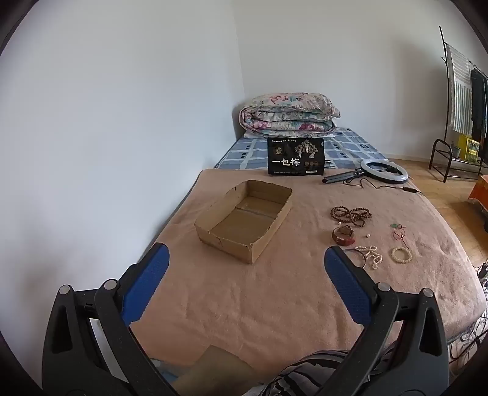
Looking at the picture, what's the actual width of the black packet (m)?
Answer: 0.15
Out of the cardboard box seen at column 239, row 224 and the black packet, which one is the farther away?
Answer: black packet
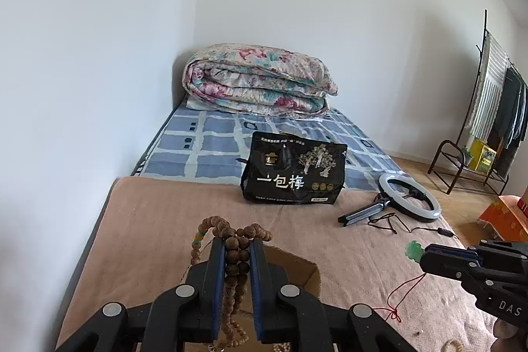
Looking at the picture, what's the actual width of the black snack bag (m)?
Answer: 0.15
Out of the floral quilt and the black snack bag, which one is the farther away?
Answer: floral quilt
